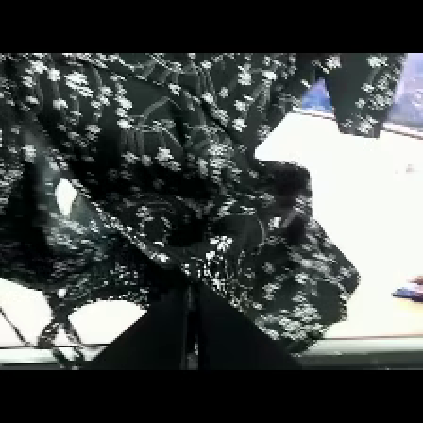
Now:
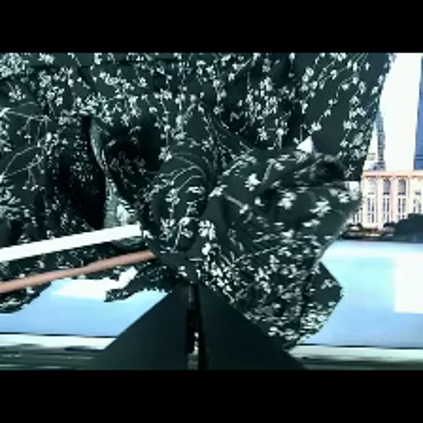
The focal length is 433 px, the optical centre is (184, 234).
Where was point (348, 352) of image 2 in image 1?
[361, 345]
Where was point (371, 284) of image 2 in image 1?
[393, 265]
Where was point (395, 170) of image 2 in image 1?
out of view
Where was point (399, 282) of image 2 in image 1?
out of view
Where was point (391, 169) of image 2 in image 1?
out of view
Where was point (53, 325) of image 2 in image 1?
out of view
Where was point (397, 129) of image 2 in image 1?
out of view
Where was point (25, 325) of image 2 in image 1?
out of view
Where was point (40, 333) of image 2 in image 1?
out of view
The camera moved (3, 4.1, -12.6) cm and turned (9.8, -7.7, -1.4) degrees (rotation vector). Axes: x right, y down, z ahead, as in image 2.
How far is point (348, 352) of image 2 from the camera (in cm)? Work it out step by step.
Match in image 1: (361, 345)
Lens distortion: small
Without the rotation = (361, 345) rotated by (-9.8, 7.7, 1.4) degrees = (444, 446)
Parallax in x = 444 - 348 = 96 px
Pixels from centre = 444 - 184 = 260 px
Depth = (focal length * move right - pixels from centre * move ahead) / parallax = (433 * 3 - 260 * (-12.6)) / 96 = (1299 - (-3276)) / 96 = 4575 / 96 = 47.7 cm
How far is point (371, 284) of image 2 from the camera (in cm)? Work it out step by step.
Match in image 1: (393, 265)
Lens distortion: small
Without the rotation = (393, 265) rotated by (-9.8, 7.7, 1.4) degrees = (476, 353)
Parallax in x = 476 - 371 = 105 px
Pixels from centre = 476 - 184 = 292 px
Depth = (focal length * move right - pixels from centre * move ahead) / parallax = (433 * 3 - 292 * (-12.6)) / 105 = (1299 - (-3679.2)) / 105 = 4978.2 / 105 = 47.4 cm
